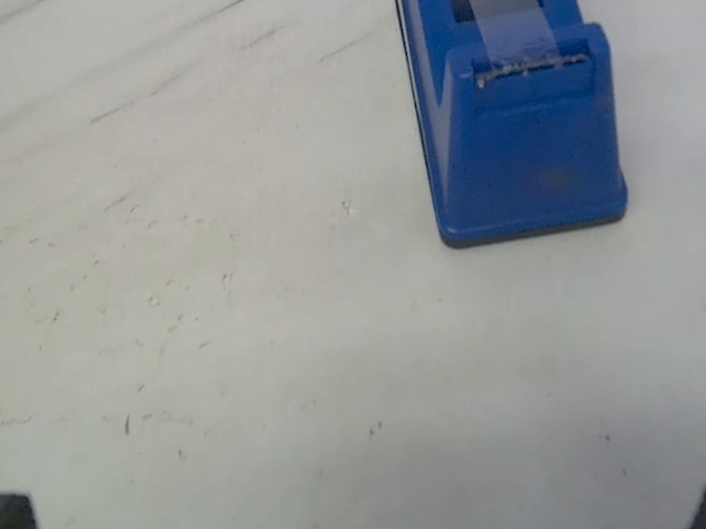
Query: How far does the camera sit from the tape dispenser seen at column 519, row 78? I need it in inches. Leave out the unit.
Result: 7.4
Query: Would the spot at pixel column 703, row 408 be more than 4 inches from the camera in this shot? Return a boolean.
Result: True
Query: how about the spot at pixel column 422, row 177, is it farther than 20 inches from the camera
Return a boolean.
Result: False
